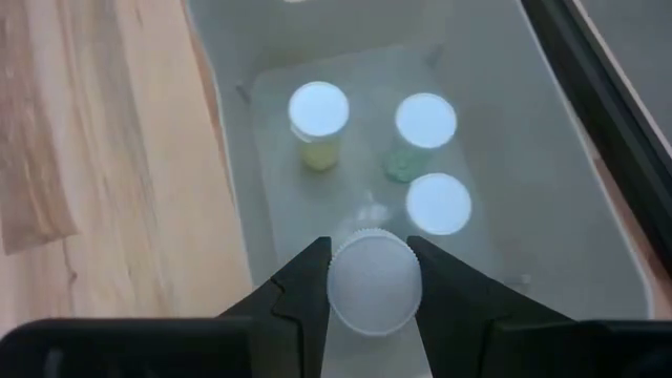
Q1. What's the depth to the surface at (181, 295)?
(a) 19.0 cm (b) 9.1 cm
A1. a

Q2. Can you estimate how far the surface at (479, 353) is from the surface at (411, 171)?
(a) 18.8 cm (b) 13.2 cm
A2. b

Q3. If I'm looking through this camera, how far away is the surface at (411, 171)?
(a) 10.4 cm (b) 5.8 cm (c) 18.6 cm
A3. c

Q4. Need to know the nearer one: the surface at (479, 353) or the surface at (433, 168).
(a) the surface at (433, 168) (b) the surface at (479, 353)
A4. b

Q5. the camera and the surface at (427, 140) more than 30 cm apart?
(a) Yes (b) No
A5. b

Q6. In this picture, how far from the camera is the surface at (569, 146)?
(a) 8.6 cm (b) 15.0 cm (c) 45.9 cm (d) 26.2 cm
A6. b

